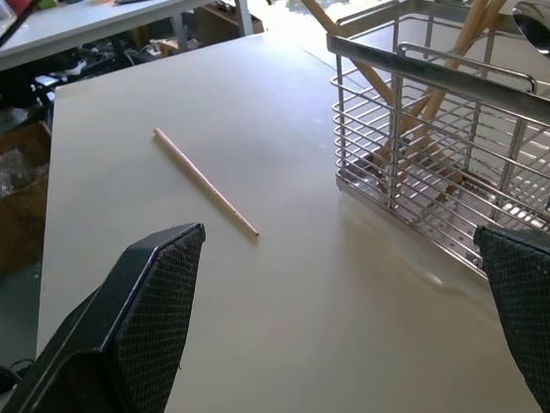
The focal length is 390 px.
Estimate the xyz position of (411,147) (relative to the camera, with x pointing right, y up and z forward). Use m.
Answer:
(0.092, 0.040, 0.263)

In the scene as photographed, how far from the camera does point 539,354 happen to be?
2.90 inches

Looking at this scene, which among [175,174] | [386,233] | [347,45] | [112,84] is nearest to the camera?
[347,45]

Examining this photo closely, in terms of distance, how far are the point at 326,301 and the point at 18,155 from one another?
4.675 feet

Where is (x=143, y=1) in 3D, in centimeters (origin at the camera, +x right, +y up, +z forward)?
(-37.8, 59.1, 113.2)

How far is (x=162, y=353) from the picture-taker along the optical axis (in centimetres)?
7.3

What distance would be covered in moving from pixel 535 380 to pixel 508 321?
0.045 ft

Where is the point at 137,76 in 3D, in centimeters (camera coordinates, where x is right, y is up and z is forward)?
(-23.1, 21.7, 65.7)

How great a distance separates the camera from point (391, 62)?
20.0cm

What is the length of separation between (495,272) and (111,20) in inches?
46.14

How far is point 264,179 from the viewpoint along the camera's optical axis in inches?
15.04

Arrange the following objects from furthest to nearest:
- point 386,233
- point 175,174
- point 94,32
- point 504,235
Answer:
1. point 94,32
2. point 175,174
3. point 386,233
4. point 504,235

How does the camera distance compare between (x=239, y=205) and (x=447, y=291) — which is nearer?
(x=447, y=291)

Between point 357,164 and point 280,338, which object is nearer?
point 280,338

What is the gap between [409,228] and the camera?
0.965 ft

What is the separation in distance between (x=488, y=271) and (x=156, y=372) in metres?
0.08

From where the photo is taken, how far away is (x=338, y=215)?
1.076 ft

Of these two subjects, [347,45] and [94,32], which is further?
[94,32]

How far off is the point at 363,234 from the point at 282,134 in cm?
18.1

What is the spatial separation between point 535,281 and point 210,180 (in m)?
0.34

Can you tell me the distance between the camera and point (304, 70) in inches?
22.51

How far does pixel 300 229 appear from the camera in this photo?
0.32m

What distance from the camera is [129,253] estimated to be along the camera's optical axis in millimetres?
77
